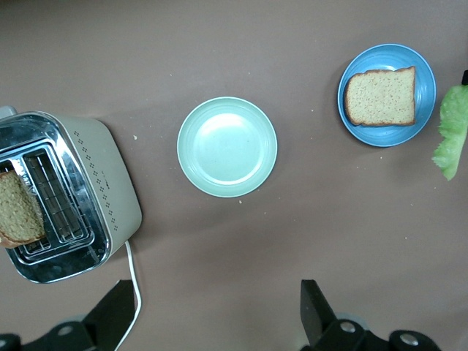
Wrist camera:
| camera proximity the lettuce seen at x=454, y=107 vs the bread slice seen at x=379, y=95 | the lettuce |
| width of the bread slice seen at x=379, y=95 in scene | 137 mm |
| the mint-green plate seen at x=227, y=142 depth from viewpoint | 578 mm |
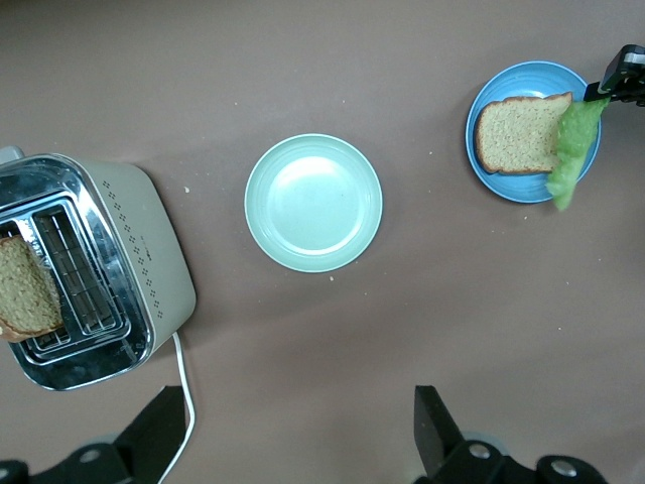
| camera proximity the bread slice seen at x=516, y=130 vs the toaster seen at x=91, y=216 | the toaster |
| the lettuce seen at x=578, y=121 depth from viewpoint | 533 mm |
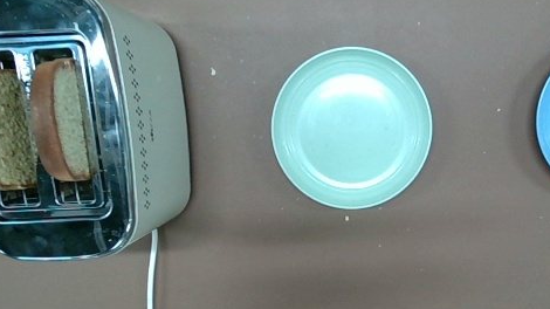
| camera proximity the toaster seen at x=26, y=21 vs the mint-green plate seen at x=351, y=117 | the toaster |
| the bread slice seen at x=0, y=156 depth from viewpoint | 397 mm |
